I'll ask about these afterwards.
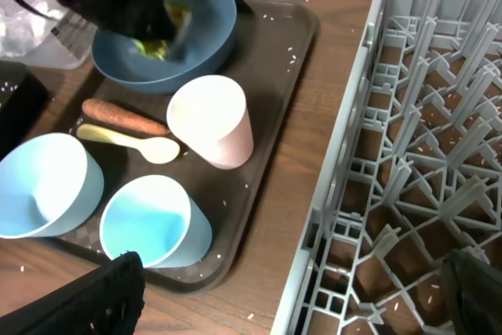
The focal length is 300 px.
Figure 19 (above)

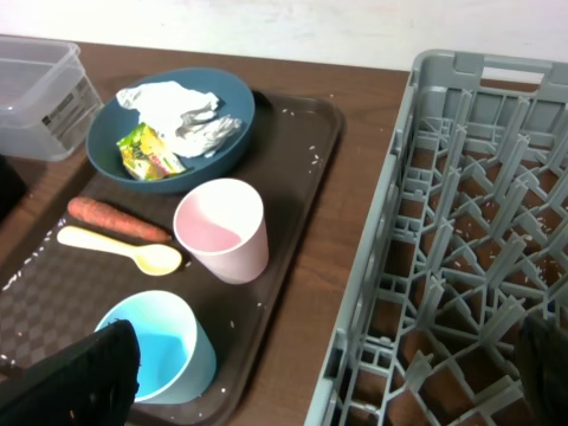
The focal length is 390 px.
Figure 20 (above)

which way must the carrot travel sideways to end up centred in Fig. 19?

right

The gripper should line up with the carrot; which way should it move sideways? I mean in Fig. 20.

left

